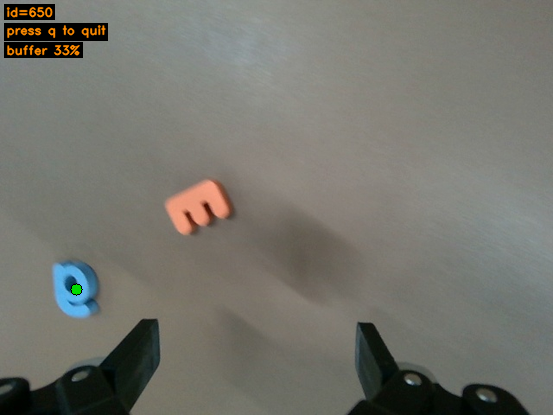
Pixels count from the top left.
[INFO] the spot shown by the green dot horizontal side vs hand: left
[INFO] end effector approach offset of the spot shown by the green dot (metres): 0.044
